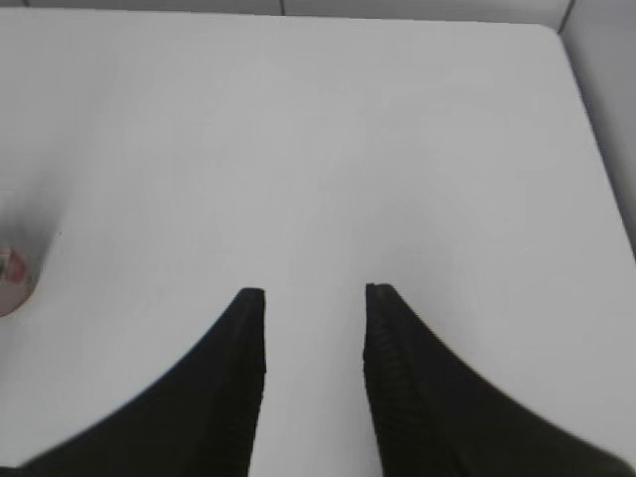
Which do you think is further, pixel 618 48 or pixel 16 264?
pixel 618 48

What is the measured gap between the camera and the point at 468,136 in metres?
0.543

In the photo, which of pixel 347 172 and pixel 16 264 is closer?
pixel 16 264

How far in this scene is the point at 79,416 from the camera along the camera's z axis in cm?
39.2

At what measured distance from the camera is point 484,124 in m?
0.553

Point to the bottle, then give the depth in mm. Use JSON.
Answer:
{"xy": [12, 281], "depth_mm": 433}

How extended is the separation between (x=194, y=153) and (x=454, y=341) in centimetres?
32.7

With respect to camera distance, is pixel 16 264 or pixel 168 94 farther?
pixel 168 94

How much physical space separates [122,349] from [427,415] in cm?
40.5

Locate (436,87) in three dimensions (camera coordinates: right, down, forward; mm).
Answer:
(139, -158, 584)

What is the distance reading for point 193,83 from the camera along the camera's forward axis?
1.930ft

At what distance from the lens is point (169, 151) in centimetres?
53.3

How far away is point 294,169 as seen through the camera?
52.0cm

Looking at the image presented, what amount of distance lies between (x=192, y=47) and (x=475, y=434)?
2.095 ft

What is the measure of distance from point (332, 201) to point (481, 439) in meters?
0.438

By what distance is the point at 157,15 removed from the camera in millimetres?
655

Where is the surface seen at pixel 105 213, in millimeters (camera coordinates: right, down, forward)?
(-215, -7, 491)

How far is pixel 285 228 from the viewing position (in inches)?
18.97
